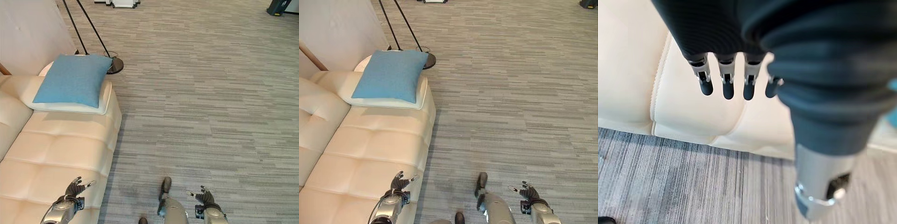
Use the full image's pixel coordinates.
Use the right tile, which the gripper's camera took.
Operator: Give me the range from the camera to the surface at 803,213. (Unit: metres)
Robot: about 0.09 metres
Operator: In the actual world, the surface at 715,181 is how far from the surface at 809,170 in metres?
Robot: about 0.61 metres
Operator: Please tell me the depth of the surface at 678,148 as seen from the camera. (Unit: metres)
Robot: about 0.57 metres
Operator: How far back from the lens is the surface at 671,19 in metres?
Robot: about 0.06 metres
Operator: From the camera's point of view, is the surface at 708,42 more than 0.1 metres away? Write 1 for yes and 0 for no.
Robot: 0
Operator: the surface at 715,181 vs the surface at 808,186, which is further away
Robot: the surface at 715,181
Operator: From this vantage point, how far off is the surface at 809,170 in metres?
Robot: about 0.07 metres
